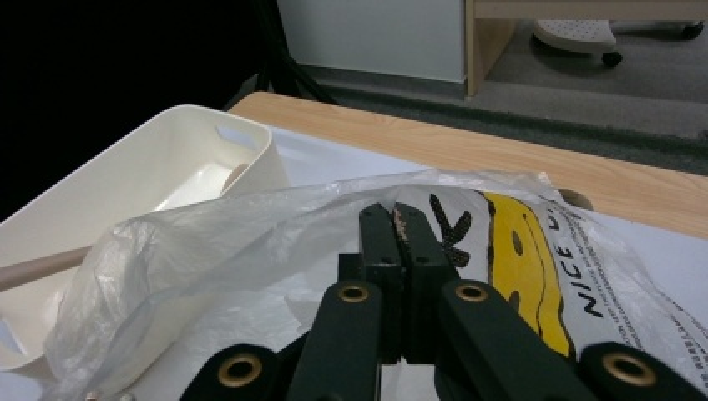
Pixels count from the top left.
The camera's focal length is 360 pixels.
Prompt: camera distance: pixel <682, 59> less than pixel <586, 204>? Answer in JSON.
Response: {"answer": false}

Prompt: Could you estimate how far pixel <366, 383> is from the camera (meters)? Answer in JSON.
Response: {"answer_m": 0.05}

Prompt: I need the actual distance from pixel <368, 92> to pixel <682, 59>, not the on-screen one. [meters] Answer in JSON.
Response: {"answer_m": 1.21}

Prompt: Is pixel <376, 34> less than 0.7 m away from where the picture was taken? Answer in JSON.
Response: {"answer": false}

Prompt: Is it the case that pixel <368, 92> is closer to the camera than pixel <428, 248>? Answer in JSON.
Response: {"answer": false}

